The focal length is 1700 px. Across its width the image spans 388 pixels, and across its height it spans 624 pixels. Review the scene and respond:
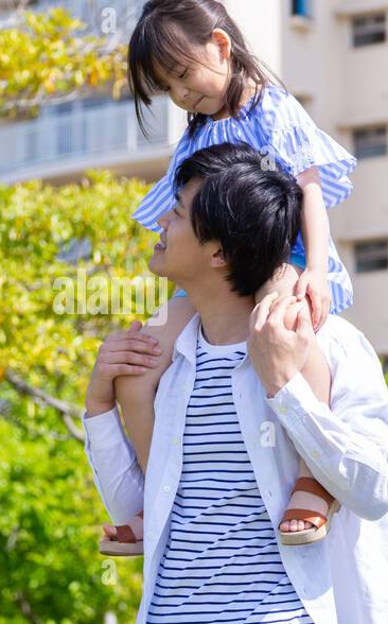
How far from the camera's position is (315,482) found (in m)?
3.03

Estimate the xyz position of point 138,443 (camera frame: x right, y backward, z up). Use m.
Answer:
(-0.11, -3.34, -0.26)

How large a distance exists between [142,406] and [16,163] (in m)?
29.4

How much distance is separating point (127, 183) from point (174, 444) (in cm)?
904

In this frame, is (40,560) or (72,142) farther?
(72,142)

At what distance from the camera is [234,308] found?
10.7 feet

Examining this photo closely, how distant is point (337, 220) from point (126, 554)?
3073 centimetres

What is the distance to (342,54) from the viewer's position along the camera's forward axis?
3468 cm

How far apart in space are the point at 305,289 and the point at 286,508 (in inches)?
16.8

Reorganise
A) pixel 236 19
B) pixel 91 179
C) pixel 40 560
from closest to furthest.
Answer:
pixel 236 19 < pixel 91 179 < pixel 40 560

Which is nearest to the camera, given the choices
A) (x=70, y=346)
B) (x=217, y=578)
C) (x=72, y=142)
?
(x=217, y=578)

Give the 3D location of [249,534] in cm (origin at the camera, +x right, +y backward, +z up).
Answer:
(10, -308, -40)

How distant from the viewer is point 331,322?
3.27 meters

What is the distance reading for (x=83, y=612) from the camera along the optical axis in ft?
65.2

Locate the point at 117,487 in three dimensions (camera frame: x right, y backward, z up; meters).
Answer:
(-0.15, -3.33, -0.34)

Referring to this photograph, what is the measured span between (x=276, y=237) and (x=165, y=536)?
592mm

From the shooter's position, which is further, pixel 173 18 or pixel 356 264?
pixel 356 264

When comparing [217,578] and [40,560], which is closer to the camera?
[217,578]

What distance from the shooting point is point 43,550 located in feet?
60.3

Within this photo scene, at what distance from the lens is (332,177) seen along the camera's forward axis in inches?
143

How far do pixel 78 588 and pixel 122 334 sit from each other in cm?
1571

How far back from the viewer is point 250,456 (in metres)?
3.09

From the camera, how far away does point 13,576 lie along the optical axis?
734 inches
